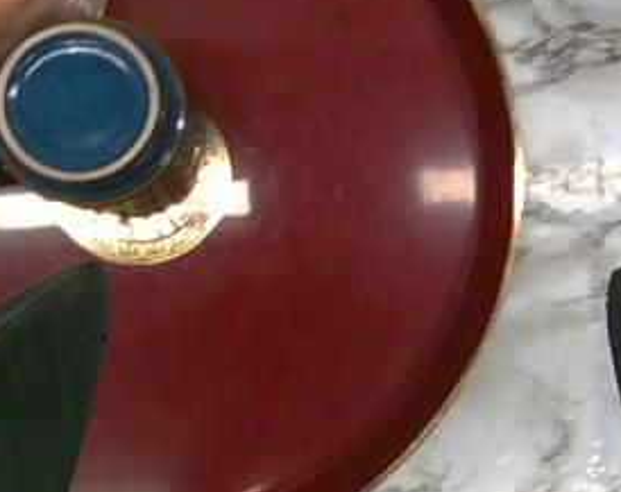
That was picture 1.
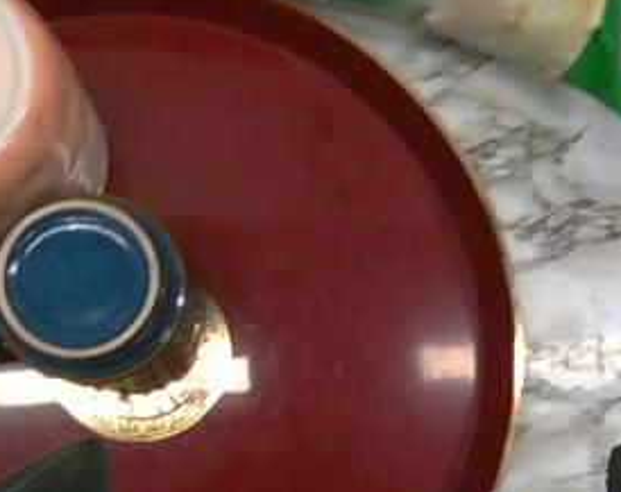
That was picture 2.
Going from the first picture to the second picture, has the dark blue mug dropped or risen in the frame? dropped
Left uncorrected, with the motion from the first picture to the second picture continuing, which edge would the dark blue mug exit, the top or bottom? bottom
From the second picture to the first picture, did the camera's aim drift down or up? down
